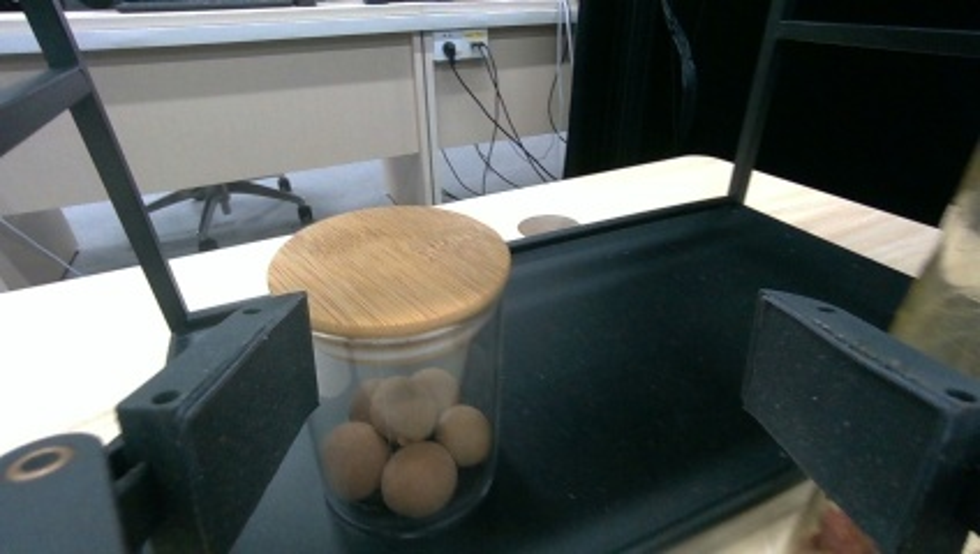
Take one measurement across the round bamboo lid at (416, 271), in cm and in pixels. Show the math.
Actual size ≈ 6.4 cm
Edge pixels: (269, 271), (507, 271)
Apparent size = 507 - 269 = 238 px
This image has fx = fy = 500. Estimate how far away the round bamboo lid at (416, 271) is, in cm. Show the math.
Depth = focal length × actual size / apparent size = 500 × 6.4 / 238 = 13.4 cm
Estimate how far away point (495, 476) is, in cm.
18.1
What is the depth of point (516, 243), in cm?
32.2
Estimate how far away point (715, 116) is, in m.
1.240
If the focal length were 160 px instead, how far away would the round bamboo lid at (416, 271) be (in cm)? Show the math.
Depth = focal length × actual size / apparent size = 160 × 6.4 / 238 = 4.3 cm
